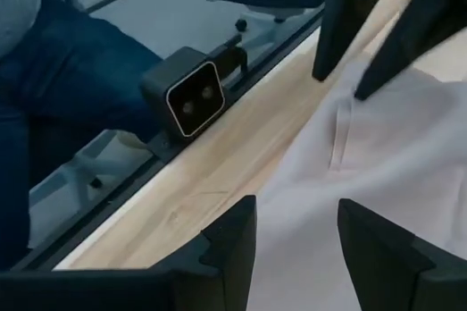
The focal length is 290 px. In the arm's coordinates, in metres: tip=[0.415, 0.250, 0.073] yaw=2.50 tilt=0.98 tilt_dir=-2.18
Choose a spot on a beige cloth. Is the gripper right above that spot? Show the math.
Beige cloth: at (408, 153)
Spot straight below the gripper: (294, 264)
Error right in the picture ≈ 0.083 m
Error up in the picture ≈ 0.073 m
Picture right, in the arm's axes = (cos(yaw), sin(yaw)) = (cos(2.50), sin(2.50)) = (-0.801, 0.598)
Picture up, in the arm's axes = (-sin(yaw), cos(yaw)) = (-0.598, -0.801)
Move = error right × picture right + error up × picture up = 0.083 × (-0.801, 0.598) + 0.073 × (-0.598, -0.801) = (-0.110, -0.009) m
Target = tip + move = (0.415, 0.250) + (-0.110, -0.009) = (0.305, 0.241) m
Distance to move = √((-0.110)² + (-0.009)²) = 0.110 m
Lined up (within 0.02 m)? 0.110 ≥ 0.02, so no
